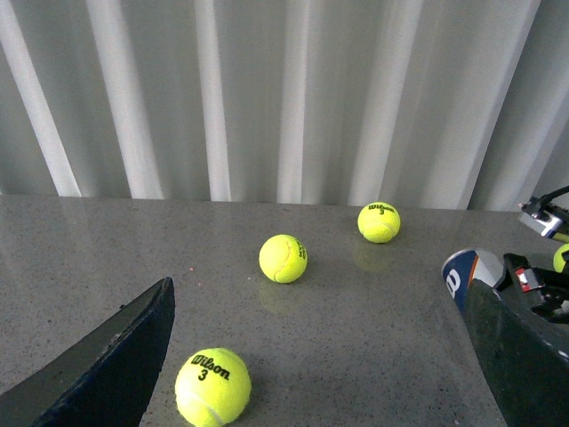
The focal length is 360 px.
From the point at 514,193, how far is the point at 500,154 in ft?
0.30

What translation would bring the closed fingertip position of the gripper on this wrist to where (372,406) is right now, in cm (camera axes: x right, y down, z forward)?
(8.1, 16.7, 25.3)

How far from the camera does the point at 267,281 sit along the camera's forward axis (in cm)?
50.7

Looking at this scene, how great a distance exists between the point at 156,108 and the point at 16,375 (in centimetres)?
43.5

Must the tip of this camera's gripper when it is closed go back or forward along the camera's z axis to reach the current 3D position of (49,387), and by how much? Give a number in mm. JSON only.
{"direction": "back", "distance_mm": 41}

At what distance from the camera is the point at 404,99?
0.60 meters

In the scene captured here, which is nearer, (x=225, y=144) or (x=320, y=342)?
(x=320, y=342)

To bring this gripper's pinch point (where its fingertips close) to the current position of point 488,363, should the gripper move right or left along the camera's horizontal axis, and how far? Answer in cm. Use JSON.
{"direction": "right", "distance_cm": 4.3}

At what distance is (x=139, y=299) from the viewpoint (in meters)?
0.09

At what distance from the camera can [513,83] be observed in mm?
608

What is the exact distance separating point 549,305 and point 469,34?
1.445 feet

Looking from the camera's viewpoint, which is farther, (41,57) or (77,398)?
(41,57)

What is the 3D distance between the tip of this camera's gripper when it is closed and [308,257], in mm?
464

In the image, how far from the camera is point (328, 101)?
61.0 centimetres

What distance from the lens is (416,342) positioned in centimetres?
42.8

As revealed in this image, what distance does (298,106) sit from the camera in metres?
0.60

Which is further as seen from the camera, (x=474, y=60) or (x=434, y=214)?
(x=434, y=214)

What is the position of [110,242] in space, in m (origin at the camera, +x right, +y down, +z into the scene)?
(-0.279, 0.038, 0.568)

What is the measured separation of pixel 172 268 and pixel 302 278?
0.19 meters

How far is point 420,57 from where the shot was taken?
0.57 m

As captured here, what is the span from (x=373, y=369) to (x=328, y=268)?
0.18 m

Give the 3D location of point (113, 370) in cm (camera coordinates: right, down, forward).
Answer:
(-3.4, 3.0, 7.0)

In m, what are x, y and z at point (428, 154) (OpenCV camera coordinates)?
(0.277, -0.123, 0.677)

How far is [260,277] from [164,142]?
0.32m

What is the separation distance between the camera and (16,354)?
0.38 metres

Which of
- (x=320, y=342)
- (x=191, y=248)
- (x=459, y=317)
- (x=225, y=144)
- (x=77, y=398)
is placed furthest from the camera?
(x=225, y=144)

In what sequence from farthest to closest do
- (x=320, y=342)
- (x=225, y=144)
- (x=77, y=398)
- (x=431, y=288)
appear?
(x=225, y=144), (x=431, y=288), (x=320, y=342), (x=77, y=398)
